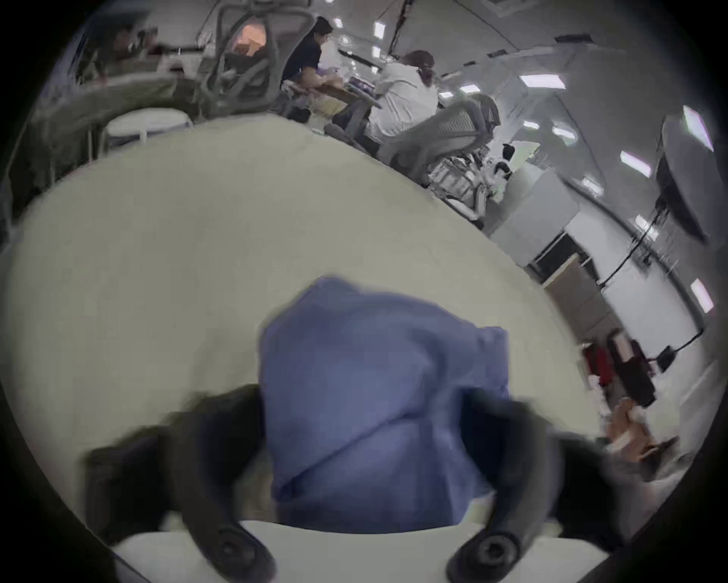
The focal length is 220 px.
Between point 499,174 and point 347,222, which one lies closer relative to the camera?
point 347,222

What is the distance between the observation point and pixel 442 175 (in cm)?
332.8

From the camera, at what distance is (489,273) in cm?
50.0

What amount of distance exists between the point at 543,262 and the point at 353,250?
5.075 metres

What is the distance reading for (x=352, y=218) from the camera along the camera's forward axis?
0.980 feet

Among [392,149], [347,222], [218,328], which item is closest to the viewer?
[218,328]

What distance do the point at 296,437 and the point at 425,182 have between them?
46.77 inches

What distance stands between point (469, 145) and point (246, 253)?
3.670ft

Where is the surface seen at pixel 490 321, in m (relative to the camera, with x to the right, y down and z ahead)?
(0.208, 0.048, 0.315)

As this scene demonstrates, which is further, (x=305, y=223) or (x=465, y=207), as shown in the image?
(x=465, y=207)

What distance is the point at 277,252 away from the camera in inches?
7.10

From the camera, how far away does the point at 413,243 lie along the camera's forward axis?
1.158 ft

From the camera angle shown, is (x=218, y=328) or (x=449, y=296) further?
(x=449, y=296)

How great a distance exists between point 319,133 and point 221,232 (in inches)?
30.08

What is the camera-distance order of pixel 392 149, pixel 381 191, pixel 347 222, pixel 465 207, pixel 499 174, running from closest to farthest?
pixel 347 222
pixel 381 191
pixel 392 149
pixel 499 174
pixel 465 207

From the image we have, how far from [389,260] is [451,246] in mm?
258

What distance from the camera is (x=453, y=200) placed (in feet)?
8.791

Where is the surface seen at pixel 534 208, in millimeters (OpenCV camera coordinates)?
(2543, -1260, 2421)

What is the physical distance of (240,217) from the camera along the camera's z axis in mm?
184

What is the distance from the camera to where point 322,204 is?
0.930ft

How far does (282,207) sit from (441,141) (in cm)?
91.4

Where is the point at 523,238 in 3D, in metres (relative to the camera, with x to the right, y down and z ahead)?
(2.526, -0.849, 2.771)

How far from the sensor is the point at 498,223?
112.10 inches
